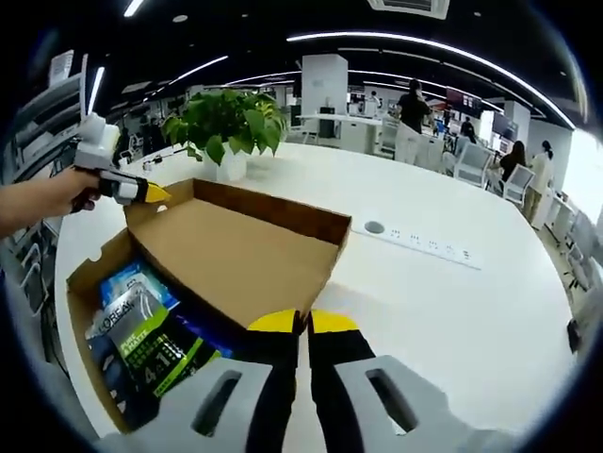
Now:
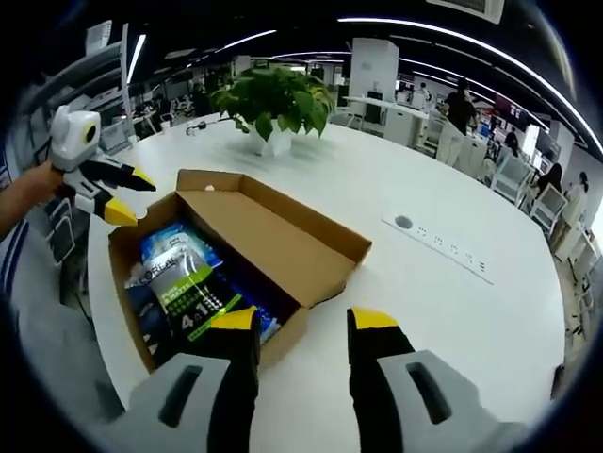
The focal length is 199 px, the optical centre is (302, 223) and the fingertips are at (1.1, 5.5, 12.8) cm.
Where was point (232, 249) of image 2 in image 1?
[184, 287]
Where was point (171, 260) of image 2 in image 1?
[127, 304]
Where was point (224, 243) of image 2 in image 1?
[176, 281]
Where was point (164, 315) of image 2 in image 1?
[126, 368]
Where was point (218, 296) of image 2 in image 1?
[177, 343]
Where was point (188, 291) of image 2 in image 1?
[147, 339]
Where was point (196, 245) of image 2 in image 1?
[152, 286]
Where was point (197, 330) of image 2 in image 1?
[161, 384]
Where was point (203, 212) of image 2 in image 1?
[153, 247]
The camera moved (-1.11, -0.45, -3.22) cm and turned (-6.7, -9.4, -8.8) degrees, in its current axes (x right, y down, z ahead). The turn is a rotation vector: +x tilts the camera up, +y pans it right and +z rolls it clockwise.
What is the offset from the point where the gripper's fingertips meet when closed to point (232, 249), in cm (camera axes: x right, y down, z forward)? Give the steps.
Match in image 1: (184, 287)
Lens distortion: too large to triangulate
Estimated depth ≈ 20.9 cm
Right of the camera ≈ -7.7 cm
Down from the camera ≈ 2.9 cm
From the fingertips = (right, down, depth) − fingertips = (-7.7, 2.9, 20.9) − (1.1, 5.5, 12.8) = (-8.8, -2.6, 8.1) cm
Between the fingers? no
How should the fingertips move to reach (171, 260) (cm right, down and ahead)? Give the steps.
Match in image 1: (127, 304)
Lens distortion: too large to triangulate
Estimated depth ≈ 22.1 cm
Right of the camera ≈ -17.6 cm
Down from the camera ≈ 4.9 cm
From the fingertips = (right, down, depth) − fingertips = (-17.6, 4.9, 22.1) − (1.1, 5.5, 12.8) = (-18.7, -0.6, 9.3) cm
Between the fingers? no
